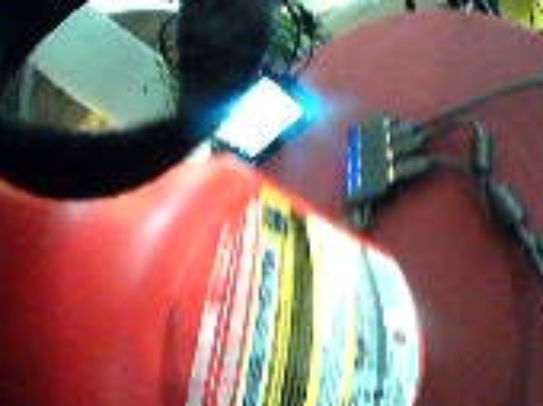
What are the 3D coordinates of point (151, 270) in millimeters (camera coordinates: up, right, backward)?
(-14, -27, -51)

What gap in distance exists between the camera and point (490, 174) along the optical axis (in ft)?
0.33

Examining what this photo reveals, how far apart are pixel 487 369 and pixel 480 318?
0.03 metres

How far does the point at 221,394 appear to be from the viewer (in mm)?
45

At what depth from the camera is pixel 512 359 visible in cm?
5.8

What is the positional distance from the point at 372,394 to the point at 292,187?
0.22 meters

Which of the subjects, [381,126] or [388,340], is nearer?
[388,340]

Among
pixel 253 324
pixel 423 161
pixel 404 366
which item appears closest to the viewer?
pixel 253 324

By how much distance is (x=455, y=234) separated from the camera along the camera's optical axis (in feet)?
0.35

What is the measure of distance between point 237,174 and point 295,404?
2.78 inches

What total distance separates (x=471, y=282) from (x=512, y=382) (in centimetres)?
5.6

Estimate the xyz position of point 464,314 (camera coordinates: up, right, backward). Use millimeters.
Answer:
(-58, 93, -87)

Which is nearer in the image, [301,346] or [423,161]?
[301,346]

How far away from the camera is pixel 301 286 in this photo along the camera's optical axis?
68 millimetres

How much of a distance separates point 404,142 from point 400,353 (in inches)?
5.46

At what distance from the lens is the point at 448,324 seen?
0.300 ft

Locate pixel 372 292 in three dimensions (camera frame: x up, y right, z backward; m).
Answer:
(-0.037, 0.039, -0.087)

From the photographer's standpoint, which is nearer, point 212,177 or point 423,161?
point 212,177

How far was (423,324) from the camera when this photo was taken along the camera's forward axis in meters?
0.10

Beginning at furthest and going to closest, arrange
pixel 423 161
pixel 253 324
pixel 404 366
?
pixel 423 161 → pixel 404 366 → pixel 253 324

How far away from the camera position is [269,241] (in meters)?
0.07

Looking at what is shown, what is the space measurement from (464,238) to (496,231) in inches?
0.72

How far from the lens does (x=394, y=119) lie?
0.17 m
